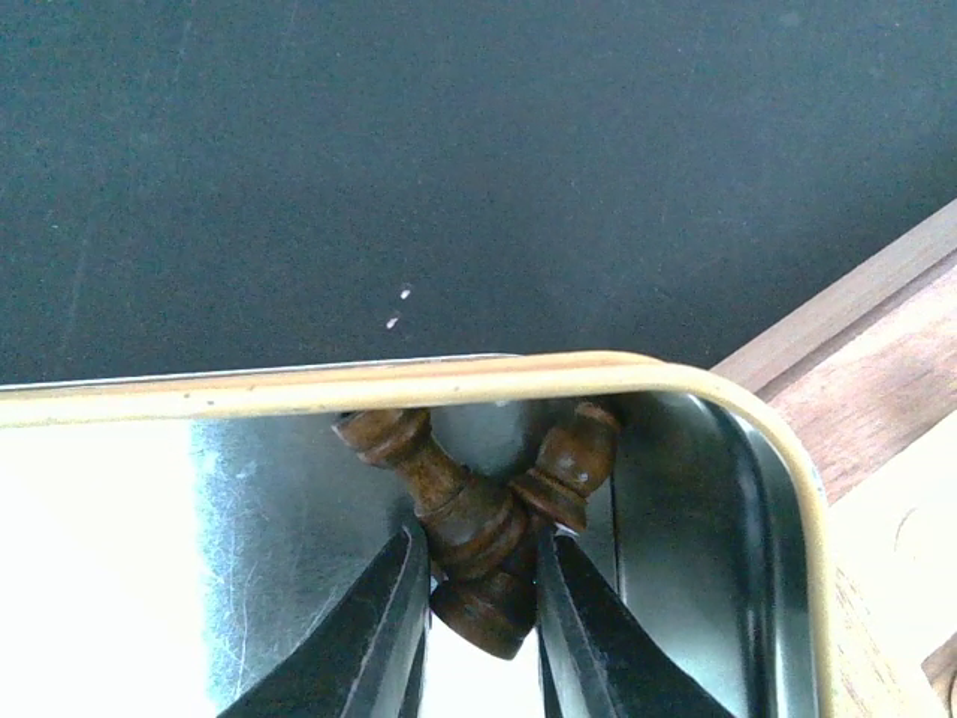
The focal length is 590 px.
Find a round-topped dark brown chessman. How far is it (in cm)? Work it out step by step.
Pixel: (576, 455)
Endpoints: (543, 512), (604, 410)
Apparent span = √((604 − 543)² + (512 − 410)²) = 119 px
Real span ≈ 1.9 cm
Depth = focal length × real span / apparent span = 590 × 1.9 / 119 = 9.4 cm
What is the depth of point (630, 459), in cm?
9.9
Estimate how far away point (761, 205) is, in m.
0.122
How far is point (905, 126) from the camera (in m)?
0.130
